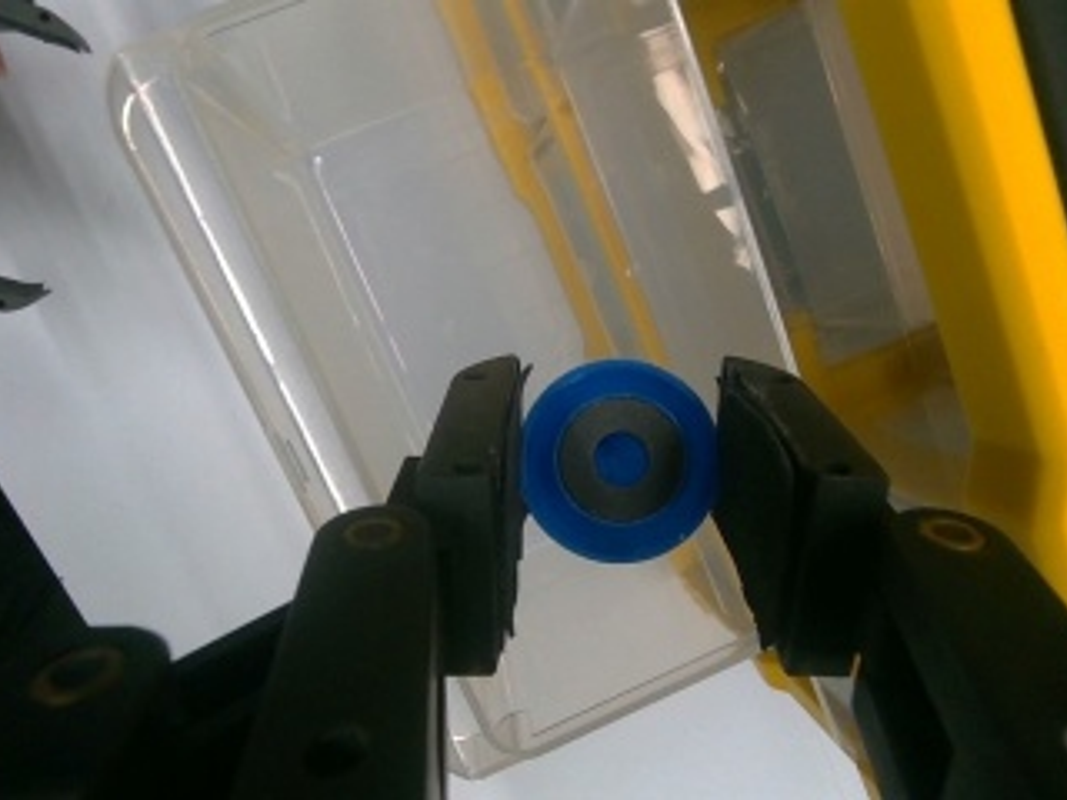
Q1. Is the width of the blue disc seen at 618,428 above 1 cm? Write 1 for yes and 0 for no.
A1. 1

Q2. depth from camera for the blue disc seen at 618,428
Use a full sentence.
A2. The blue disc seen at 618,428 appears at a camera distance of 8.8 cm.

